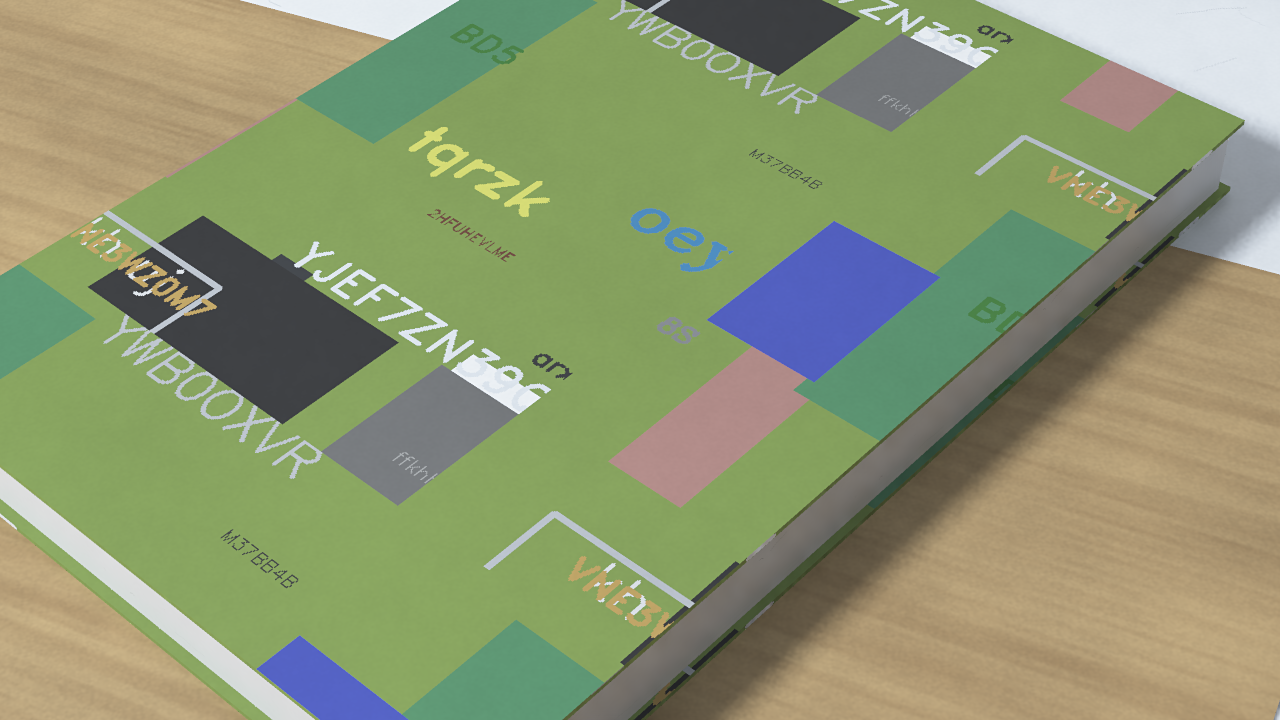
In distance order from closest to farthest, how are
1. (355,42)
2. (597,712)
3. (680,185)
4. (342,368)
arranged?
(597,712)
(342,368)
(680,185)
(355,42)

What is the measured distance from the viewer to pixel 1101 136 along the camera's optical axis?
1.286 feet

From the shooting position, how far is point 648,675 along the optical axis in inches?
12.45

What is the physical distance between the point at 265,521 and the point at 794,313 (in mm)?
94

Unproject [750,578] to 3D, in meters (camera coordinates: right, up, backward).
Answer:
(0.017, -0.033, -0.327)

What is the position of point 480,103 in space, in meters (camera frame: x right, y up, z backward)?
(-0.030, 0.048, -0.404)

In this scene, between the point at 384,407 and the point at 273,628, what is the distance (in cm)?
4.7

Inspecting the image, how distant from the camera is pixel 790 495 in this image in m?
0.329

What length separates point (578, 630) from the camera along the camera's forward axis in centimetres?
31.0

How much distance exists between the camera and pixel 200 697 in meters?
0.324

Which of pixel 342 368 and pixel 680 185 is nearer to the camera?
pixel 342 368

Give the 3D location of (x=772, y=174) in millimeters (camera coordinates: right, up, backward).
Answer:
(24, 33, -386)

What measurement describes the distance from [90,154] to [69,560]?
0.356 feet

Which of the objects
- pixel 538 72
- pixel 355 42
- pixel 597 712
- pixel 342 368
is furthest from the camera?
pixel 355 42

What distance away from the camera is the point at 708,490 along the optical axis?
330mm

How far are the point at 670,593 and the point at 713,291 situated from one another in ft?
0.220

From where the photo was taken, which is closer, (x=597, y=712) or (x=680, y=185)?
(x=597, y=712)

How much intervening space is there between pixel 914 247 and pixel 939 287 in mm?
11

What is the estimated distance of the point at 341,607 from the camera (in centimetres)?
31.4

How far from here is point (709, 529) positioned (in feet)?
1.063

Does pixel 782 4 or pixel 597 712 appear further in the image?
pixel 782 4

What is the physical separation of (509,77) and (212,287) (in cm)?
7.6

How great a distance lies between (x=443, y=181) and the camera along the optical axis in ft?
1.269
